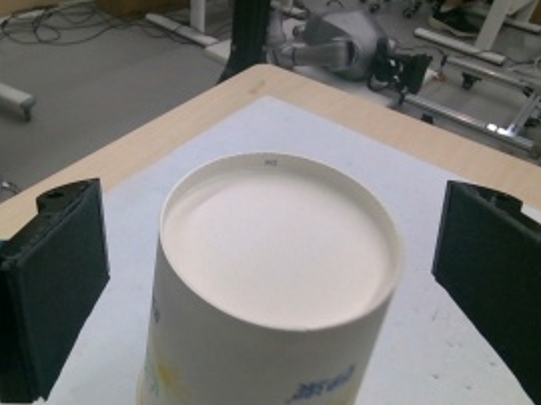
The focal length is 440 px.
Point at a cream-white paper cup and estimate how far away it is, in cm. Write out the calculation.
Location: (281, 255)
Opposite edges: (155, 289), (382, 319)
Size in pixels = √((382 - 155)² + (319 - 289)²) = 229 px
Actual size ≈ 4.9 cm
Distance from the camera = focal length × actual size / size in pixels = 440 × 4.9 / 229 = 9.4 cm
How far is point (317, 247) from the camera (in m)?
0.098
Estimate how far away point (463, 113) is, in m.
1.829
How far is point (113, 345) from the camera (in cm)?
26.8
